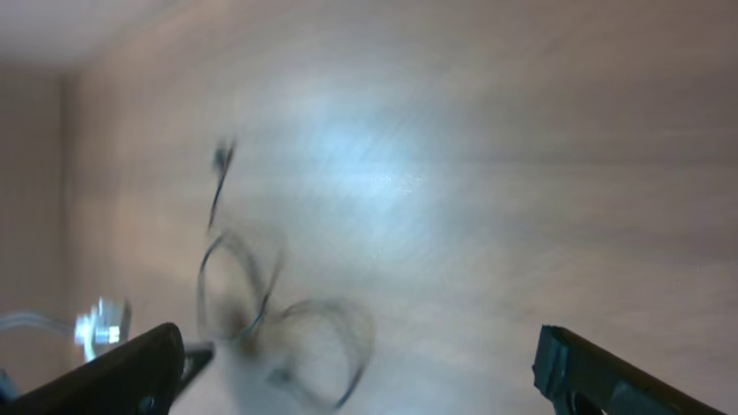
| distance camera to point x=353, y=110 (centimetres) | 33.7 |
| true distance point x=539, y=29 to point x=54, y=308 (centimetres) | 108.2 |
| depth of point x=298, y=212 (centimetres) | 38.2 |
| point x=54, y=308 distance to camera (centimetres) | 84.8 |
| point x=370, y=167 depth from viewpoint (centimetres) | 32.6 |
